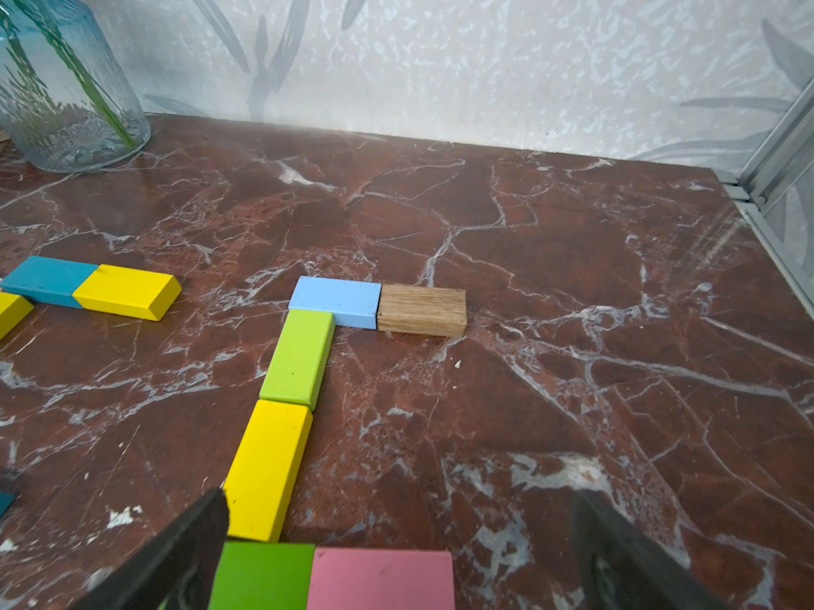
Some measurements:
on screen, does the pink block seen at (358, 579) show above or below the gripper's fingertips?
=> Below.
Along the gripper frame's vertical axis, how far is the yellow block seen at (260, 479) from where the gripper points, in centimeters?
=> down 5.8
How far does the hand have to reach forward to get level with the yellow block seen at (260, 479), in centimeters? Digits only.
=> 5.2
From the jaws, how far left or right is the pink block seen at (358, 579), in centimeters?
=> left 1.7
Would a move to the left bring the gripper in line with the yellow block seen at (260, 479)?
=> Yes.
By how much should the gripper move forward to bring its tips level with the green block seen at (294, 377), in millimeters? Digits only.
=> 99
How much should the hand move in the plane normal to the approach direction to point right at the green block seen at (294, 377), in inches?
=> left 2.4 and down 1.4
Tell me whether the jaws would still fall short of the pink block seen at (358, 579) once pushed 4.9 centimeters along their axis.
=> No.
